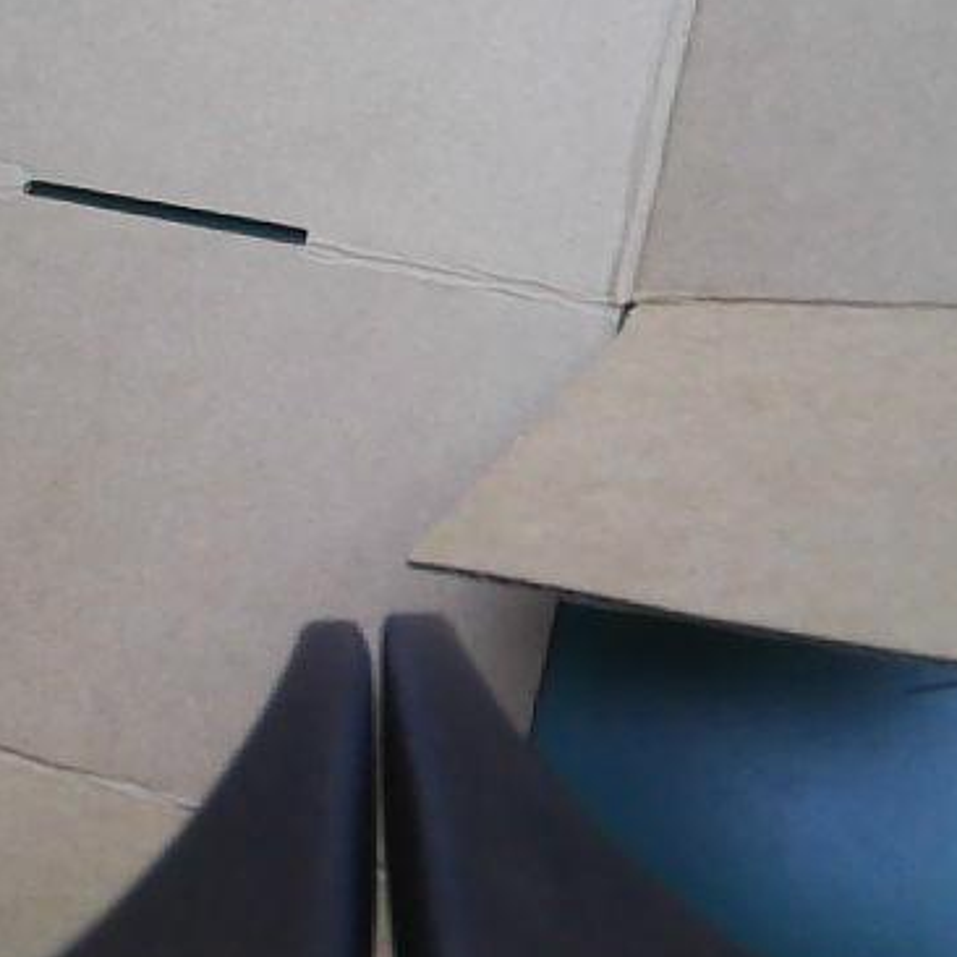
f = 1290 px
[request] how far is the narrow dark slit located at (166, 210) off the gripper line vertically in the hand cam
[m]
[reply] 0.016 metres up
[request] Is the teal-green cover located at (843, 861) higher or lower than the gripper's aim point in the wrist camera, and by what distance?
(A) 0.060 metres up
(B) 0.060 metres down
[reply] B
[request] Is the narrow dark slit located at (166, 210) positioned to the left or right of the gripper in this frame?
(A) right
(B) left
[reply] B
